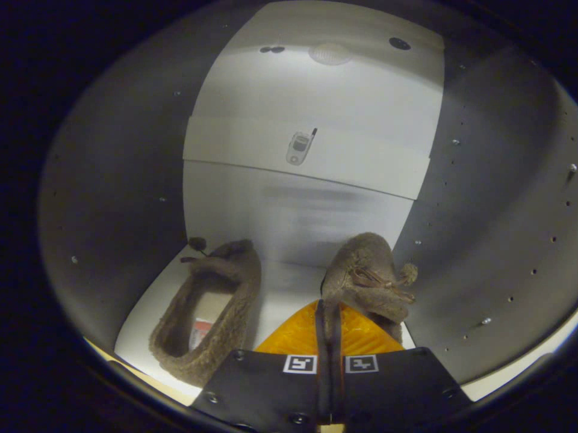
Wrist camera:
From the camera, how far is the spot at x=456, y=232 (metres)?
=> I'd estimate 0.146 metres.
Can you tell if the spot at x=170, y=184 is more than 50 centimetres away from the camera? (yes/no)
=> No.
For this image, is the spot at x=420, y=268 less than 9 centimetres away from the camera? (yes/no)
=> No.
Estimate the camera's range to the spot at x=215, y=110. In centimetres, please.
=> About 22.0 centimetres from the camera.
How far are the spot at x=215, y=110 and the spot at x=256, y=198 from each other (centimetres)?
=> Somewhere around 15.7 centimetres.
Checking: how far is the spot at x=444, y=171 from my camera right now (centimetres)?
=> It's roughly 17.9 centimetres from the lens.
